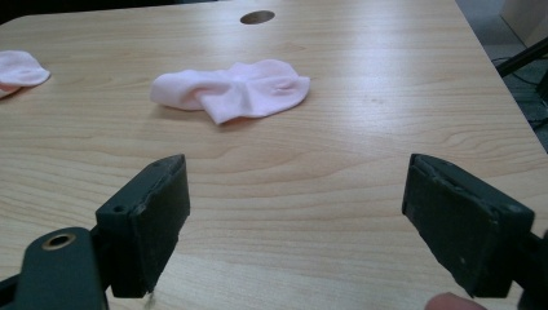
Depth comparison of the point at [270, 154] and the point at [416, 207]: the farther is the point at [270, 154].
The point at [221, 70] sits 29.0cm from the camera.
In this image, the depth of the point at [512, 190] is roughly 15.5cm.
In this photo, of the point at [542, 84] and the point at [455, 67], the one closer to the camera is the point at [455, 67].
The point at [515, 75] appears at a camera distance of 116.4cm.
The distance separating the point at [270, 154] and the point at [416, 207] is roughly 12.3cm.
